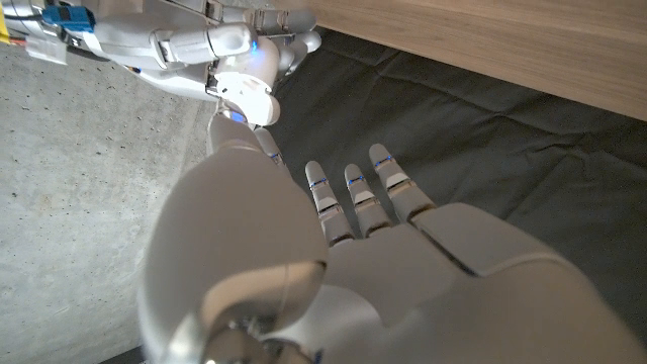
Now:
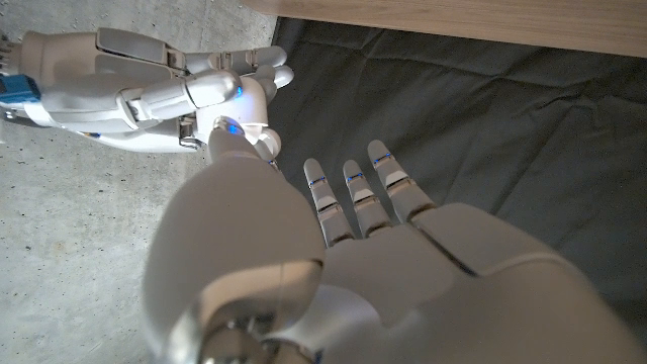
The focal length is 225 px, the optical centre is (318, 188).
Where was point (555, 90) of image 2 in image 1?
[552, 136]
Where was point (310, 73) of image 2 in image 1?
[323, 81]
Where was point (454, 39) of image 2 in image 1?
[464, 72]
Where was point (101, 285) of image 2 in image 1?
[80, 248]
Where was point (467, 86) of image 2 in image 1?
[470, 118]
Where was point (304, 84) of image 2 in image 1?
[315, 90]
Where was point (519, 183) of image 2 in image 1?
[507, 220]
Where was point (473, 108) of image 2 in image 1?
[473, 140]
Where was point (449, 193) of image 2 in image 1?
hidden
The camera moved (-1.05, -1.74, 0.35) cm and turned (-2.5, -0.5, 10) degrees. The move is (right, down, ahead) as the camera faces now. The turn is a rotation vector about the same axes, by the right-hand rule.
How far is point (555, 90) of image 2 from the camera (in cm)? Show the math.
Match in image 1: (552, 136)
Lens distortion: small, but non-square pixels can throw off triangulation
Depth by eye: about 37.4 cm
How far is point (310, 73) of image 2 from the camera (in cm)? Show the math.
Match in image 1: (323, 81)
Lens distortion: small, but non-square pixels can throw off triangulation
Depth by eye: about 66.9 cm
